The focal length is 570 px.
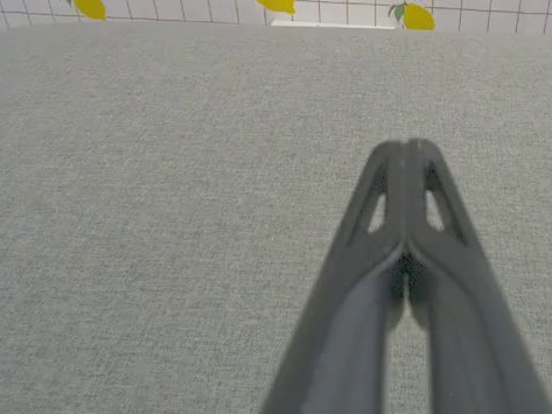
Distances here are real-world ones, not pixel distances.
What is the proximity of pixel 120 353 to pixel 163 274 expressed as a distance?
0.132 feet

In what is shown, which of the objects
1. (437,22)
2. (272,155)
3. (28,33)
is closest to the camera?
(272,155)

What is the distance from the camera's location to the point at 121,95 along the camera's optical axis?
0.41m

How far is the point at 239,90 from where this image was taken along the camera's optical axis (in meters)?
0.40

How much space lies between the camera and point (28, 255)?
29.8 centimetres

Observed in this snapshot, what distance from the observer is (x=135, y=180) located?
1.086ft

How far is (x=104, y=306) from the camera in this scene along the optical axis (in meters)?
0.27

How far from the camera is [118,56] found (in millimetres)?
462

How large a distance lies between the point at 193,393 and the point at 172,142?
0.17 metres

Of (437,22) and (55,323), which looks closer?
(55,323)

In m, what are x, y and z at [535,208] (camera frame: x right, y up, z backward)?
(0.129, -0.002, -0.275)

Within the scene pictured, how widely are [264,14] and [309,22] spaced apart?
0.08 metres

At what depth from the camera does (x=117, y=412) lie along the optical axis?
235 millimetres

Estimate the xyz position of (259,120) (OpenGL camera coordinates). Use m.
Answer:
(-0.010, 0.054, -0.364)

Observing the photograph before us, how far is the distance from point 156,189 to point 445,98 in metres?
0.18

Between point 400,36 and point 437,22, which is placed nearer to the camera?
point 400,36

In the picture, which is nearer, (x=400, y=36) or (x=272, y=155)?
(x=272, y=155)

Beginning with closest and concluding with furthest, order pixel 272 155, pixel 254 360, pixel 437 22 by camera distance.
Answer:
pixel 254 360 → pixel 272 155 → pixel 437 22

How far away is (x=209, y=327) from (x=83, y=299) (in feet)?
0.19

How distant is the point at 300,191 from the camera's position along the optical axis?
308 mm

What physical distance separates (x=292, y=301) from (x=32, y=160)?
0.19 metres

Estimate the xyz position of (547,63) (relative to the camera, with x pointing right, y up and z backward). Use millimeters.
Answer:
(196, 103, -384)

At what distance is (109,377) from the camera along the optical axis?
0.802 feet
